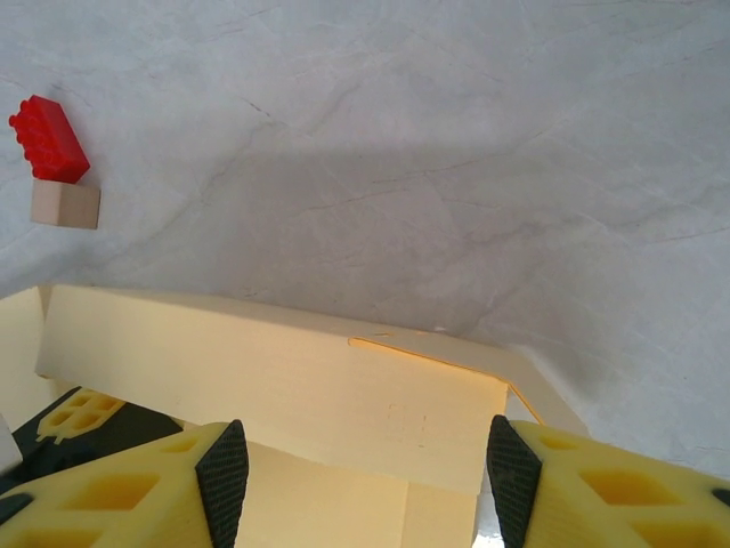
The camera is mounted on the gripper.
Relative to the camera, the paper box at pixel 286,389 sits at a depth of 5.8in.
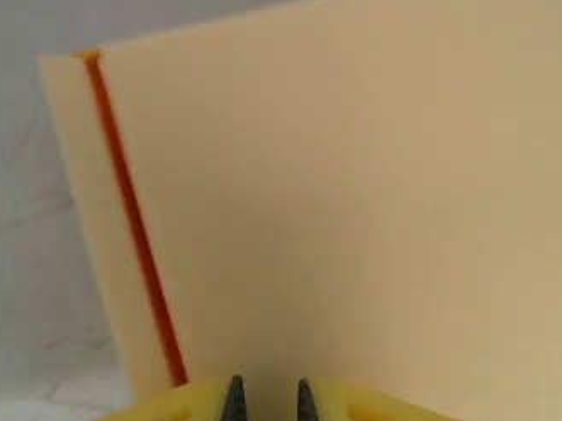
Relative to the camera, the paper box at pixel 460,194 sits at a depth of 4.2in.
